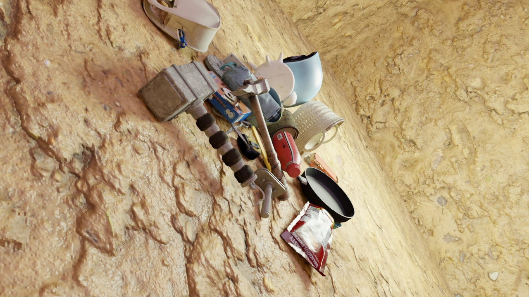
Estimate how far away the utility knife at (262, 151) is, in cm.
100.4
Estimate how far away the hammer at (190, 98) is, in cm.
77.7
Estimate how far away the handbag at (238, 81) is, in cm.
104.1
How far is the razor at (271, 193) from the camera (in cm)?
87.3
